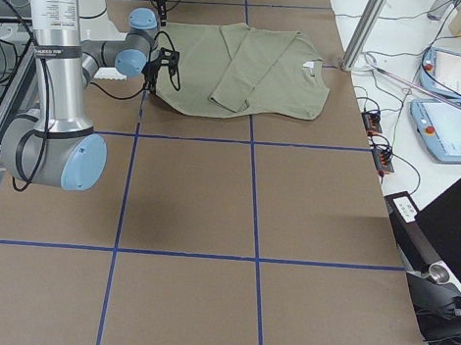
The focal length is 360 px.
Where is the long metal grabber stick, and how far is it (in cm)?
(449, 101), 143.0 cm
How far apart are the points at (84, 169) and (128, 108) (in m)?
0.648
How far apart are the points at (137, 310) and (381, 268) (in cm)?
66.4
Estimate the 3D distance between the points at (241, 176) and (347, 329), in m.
0.497
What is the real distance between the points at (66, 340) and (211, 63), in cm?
107.4
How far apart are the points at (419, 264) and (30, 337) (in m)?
1.097
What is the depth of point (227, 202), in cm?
110.9
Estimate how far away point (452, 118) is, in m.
1.417
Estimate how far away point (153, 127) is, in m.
1.271
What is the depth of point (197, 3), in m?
1.712
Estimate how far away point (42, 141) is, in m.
0.690
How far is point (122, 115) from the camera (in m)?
1.311
